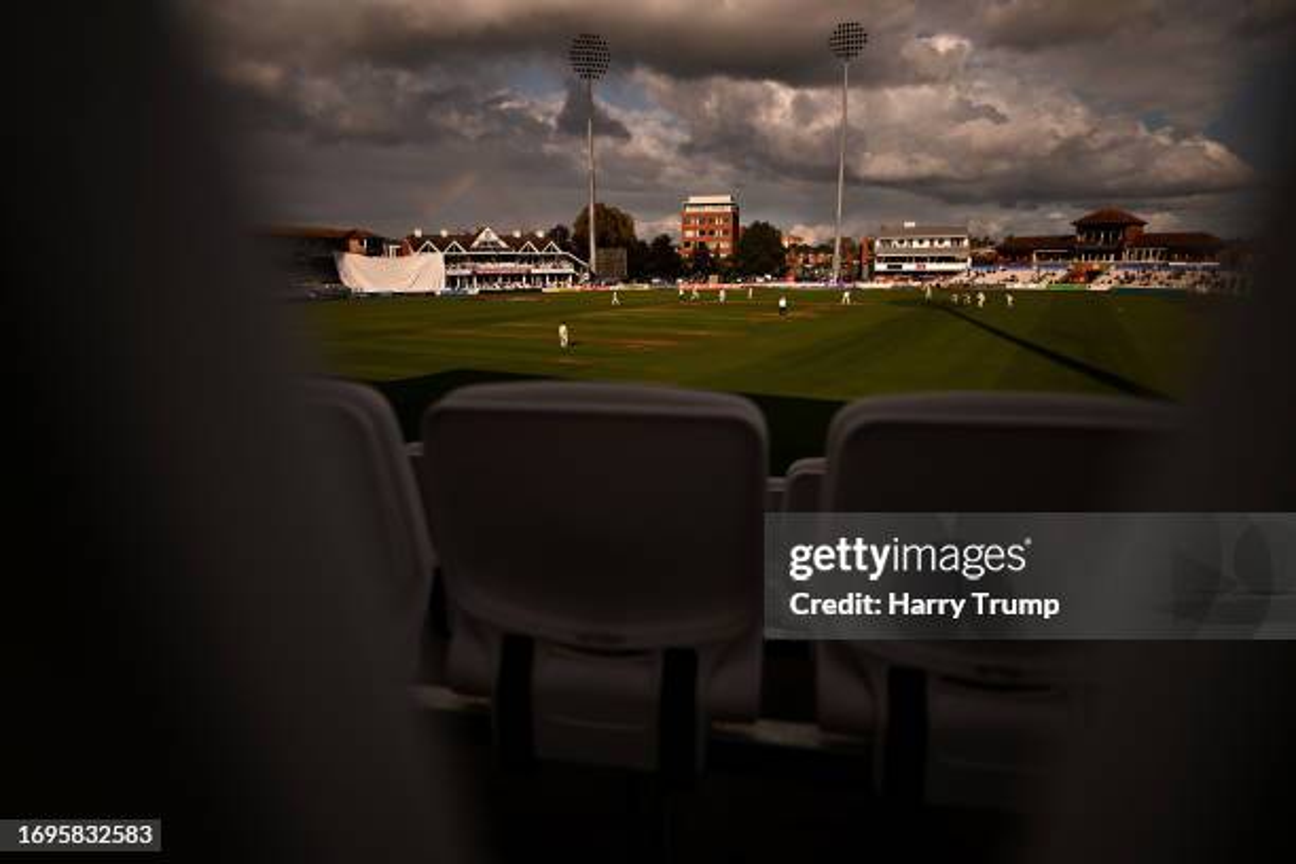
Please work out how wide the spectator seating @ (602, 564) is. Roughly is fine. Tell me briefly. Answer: I'd estimate 414 millimeters.
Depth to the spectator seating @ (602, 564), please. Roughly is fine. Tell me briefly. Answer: That's 1092 millimeters.
